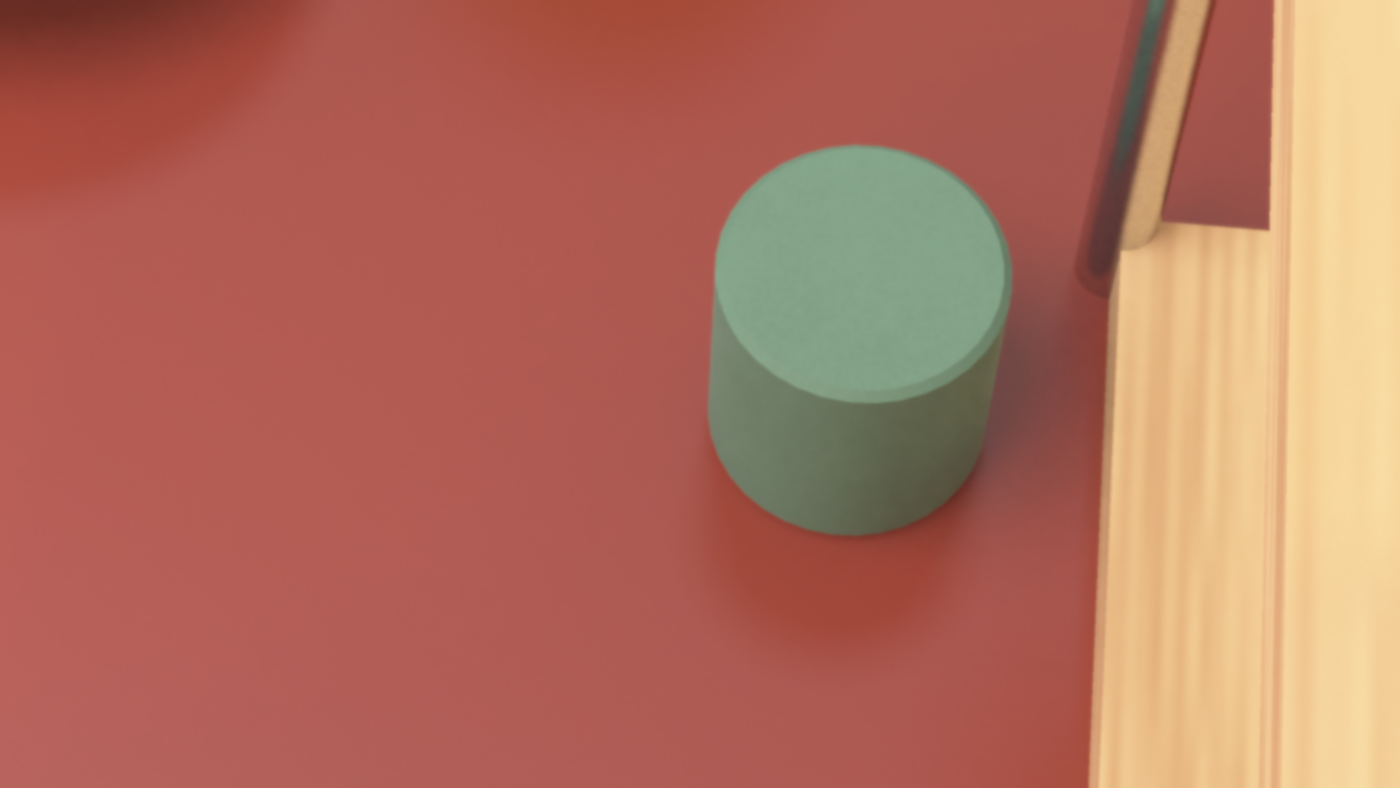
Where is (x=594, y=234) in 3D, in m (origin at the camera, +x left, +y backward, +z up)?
(0.015, -0.541, 0.023)

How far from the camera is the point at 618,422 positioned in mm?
527

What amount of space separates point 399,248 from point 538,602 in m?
0.059

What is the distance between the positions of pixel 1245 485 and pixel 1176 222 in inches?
2.00

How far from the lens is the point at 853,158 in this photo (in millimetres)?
500

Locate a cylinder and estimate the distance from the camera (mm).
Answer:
(856, 338), 488 mm

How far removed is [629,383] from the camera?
530 mm

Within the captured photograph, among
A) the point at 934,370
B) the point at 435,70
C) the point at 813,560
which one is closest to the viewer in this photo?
the point at 934,370

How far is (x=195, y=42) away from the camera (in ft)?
1.820

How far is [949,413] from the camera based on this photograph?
0.495m

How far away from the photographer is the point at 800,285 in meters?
0.491

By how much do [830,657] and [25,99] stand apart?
143mm

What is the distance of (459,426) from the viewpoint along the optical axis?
526mm

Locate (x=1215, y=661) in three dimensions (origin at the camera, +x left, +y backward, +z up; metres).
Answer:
(-0.067, -0.497, -0.035)

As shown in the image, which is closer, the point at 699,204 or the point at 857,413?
the point at 857,413

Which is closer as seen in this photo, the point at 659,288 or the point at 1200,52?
the point at 1200,52

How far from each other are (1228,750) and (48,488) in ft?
0.534

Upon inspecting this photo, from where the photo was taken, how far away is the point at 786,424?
49.5 cm
